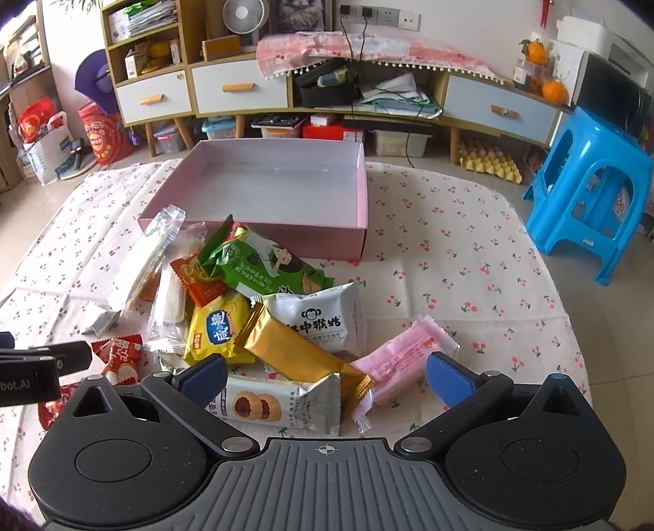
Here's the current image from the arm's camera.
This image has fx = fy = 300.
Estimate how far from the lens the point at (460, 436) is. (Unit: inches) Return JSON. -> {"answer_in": 2.4}
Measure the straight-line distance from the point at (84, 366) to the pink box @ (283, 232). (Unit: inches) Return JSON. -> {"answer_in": 8.4}
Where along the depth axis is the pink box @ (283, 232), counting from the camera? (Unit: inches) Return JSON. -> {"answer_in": 11.5}
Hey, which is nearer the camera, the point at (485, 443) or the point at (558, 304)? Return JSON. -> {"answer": "point at (485, 443)"}
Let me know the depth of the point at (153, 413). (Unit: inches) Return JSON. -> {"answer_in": 2.9}
